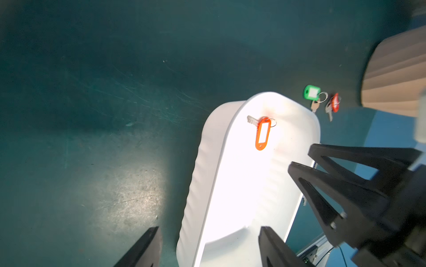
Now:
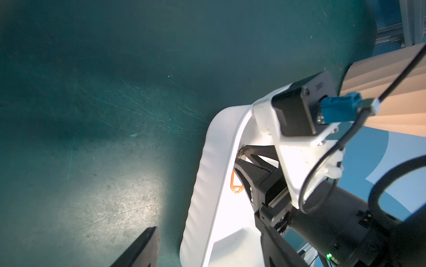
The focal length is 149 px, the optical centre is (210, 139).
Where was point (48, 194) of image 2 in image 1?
[48, 182]
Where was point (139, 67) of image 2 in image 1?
[130, 53]
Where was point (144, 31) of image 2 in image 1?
[133, 12]
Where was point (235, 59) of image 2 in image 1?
[238, 41]
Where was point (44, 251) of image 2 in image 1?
[49, 236]
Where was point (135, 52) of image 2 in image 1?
[126, 36]
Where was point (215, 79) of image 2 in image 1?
[216, 64]
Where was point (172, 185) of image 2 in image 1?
[172, 176]
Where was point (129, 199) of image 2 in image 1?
[128, 189]
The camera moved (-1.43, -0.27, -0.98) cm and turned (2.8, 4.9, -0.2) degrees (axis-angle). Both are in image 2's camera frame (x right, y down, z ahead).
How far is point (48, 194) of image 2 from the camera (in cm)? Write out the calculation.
Match in image 1: (48, 182)
Lens distortion: small, but non-square pixels can throw off triangulation
Depth by eye: about 11.8 cm
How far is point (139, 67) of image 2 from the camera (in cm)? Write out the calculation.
Match in image 1: (130, 53)
Lens distortion: small, but non-square pixels can throw off triangulation
Depth by eye: about 13.3 cm
